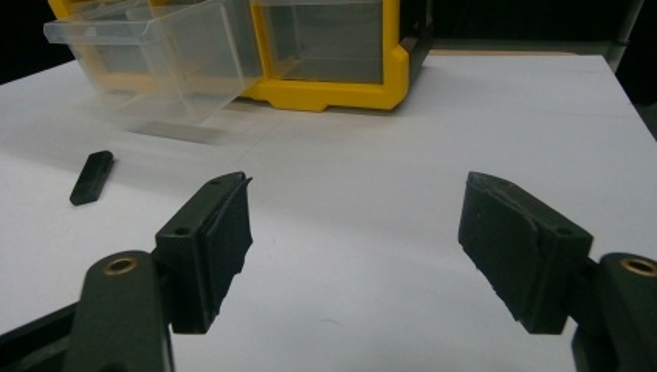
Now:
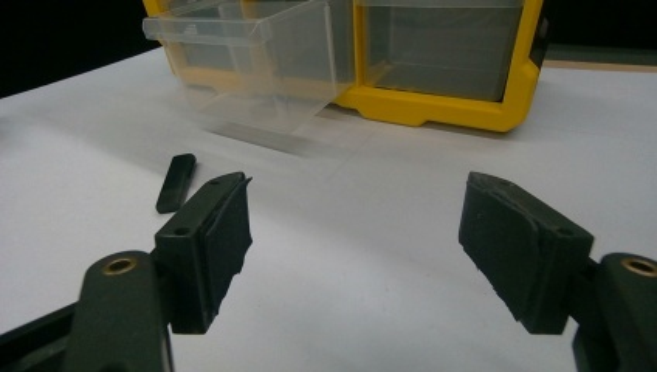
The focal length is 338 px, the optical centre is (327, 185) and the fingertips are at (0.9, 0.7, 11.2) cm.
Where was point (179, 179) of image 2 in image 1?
[95, 173]
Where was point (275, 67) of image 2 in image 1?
[173, 63]
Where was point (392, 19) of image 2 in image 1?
[295, 18]
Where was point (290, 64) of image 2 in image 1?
[195, 62]
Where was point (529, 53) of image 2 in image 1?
[398, 40]
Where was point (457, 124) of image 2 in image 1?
[355, 107]
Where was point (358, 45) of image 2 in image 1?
[263, 42]
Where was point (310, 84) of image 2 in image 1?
[219, 79]
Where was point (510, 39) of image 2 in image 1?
[380, 29]
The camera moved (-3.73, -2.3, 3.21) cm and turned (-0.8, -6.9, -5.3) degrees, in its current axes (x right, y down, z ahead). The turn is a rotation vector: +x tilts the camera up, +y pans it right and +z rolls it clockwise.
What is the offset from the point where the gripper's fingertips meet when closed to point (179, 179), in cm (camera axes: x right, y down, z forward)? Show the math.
Match in image 1: (95, 173)
Lens distortion: small
With the camera's turn undone = (95, 173) rotated by (0.8, 6.9, 5.3) degrees = (152, 151)
Shift in y = 151 − 179 = -28 px
Pixels from centre = 151 − 185 = -34 px
Depth = (focal length × move down − pixels from centre × move ahead) / shift = (338 × (-2.3) − (-34) × 3.21) / (-28) = (-777.4 − (-109.14)) / (-28) = -668.26 / (-28) = 23.9 cm
Right of the camera = (x − centre x) × depth / focal length = (179 − 327) × 23.9 / 338 = -10.5 cm
Down from the camera = (y − centre y) × depth / focal length = (179 − 185) × 23.9 / 338 = -0.4 cm
Offset = (right, down, depth) − fingertips = (-10.5, -0.4, 23.9) − (0.9, 0.7, 11.2) = (-11.4, -1.1, 12.7) cm
Between the fingers? no
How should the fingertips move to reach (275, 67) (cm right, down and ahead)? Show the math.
Match in image 1: (173, 63)
Lens distortion: small
With the camera's turn undone = (173, 63) rotated by (0.8, 6.9, 5.3) degrees = (231, 52)
Shift in x = 231 − 275 = -44 px
Pixels from centre = 231 − 327 = -96 px
Depth = (focal length × move right − pixels from centre × move ahead) / shift = (338 × (-3.73) − (-96) × 3.21) / (-44) = (-1260.74 − (-308.16)) / (-44) = -952.58 / (-44) = 21.6 cm
Right of the camera = (x − centre x) × depth / focal length = (275 − 327) × 21.6 / 338 = -3.3 cm
Down from the camera = (y − centre y) × depth / focal length = (67 − 185) × 21.6 / 338 = -7.5 cm
Offset = (right, down, depth) − fingertips = (-3.3, -7.5, 21.6) − (0.9, 0.7, 11.2) = (-4.2, -8.2, 10.4) cm
Between the fingers? no
